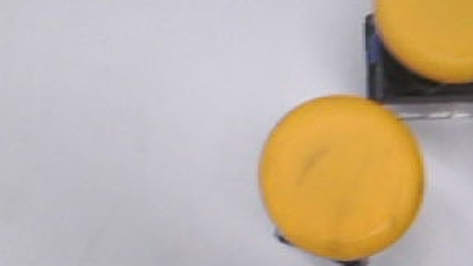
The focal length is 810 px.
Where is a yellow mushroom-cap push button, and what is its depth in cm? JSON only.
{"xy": [341, 171], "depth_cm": 18.1}
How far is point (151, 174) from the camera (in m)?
0.253
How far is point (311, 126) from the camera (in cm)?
18.2
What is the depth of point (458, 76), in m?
0.185
